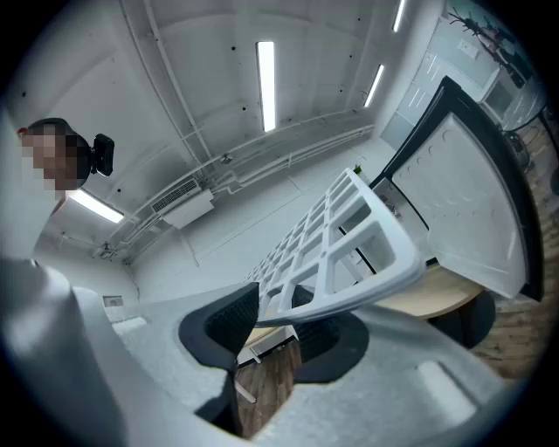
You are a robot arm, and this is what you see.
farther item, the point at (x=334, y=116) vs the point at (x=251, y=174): the point at (x=334, y=116)
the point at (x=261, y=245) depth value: 2.44 metres
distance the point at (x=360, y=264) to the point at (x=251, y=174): 2.54 metres
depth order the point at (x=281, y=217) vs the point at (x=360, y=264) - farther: the point at (x=281, y=217)
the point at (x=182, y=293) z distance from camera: 2.02 metres
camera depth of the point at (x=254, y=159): 2.63 metres
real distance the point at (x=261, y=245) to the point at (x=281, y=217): 0.70 metres
